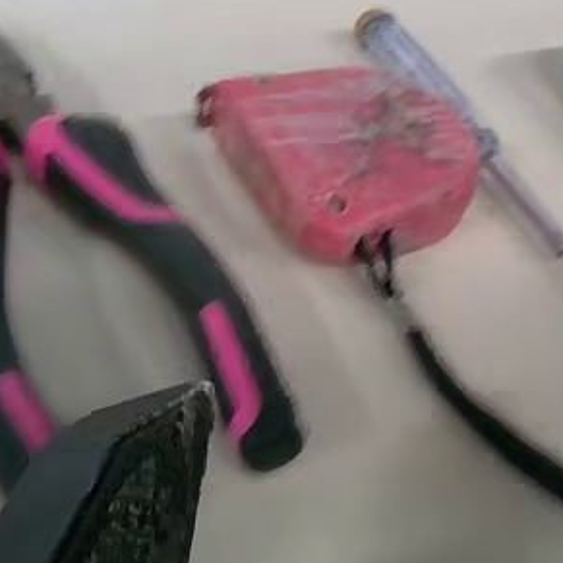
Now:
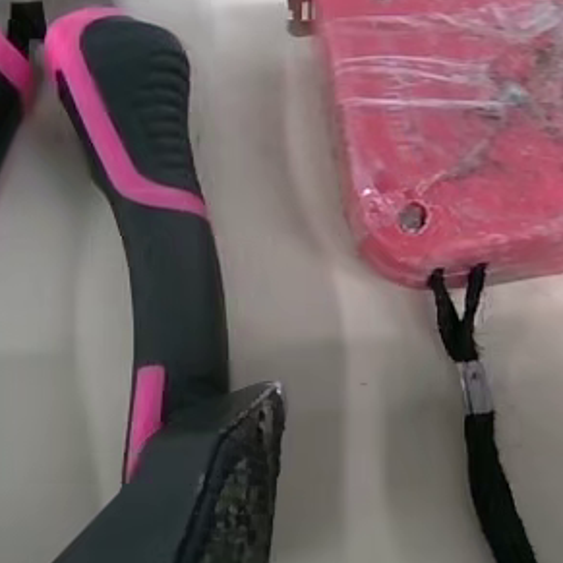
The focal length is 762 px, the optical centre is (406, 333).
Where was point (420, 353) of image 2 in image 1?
[363, 304]
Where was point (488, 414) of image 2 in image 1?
[419, 330]
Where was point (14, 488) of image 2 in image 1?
hidden
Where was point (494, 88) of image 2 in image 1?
[360, 126]
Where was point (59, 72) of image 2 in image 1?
[48, 155]
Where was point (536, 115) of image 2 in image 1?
[393, 138]
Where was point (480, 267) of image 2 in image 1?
[387, 234]
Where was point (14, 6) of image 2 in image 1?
out of view
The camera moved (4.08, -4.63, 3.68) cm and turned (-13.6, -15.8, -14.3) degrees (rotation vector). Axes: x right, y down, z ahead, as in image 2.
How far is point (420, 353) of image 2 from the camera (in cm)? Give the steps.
Same point in image 1: (363, 304)
Lens distortion: small
With the camera's turn undone = (363, 304) rotated by (13.6, 15.8, 14.3) degrees = (610, 132)
Shift in y = 132 - 353 = -221 px
Pixels from centre = 132 - 333 = -201 px
Depth = (focal length · move down - pixels from centre · move ahead) / shift = (762 · (-4.63) - (-201) · 3.68) / (-221) = (-3528.06 - (-739.68)) / (-221) = -2788.38 / (-221) = 12.6 cm
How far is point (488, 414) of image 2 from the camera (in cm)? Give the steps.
Same point in image 1: (419, 330)
Lens distortion: small
With the camera's turn undone = (419, 330) rotated by (13.6, 15.8, 14.3) degrees = (662, 173)
Shift in y = 173 - 414 = -241 px
Pixels from centre = 173 - 333 = -160 px
Depth = (focal length · move down - pixels from centre · move ahead) / shift = (762 · (-4.63) - (-160) · 3.68) / (-241) = (-3528.06 - (-588.8)) / (-241) = -2939.26 / (-241) = 12.2 cm
